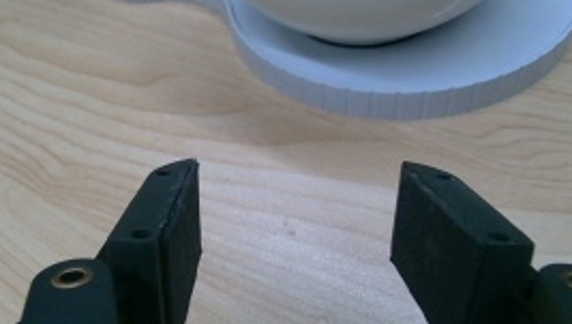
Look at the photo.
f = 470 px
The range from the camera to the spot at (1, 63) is 255 mm.
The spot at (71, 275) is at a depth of 68 mm.
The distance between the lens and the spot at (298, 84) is 203 mm.
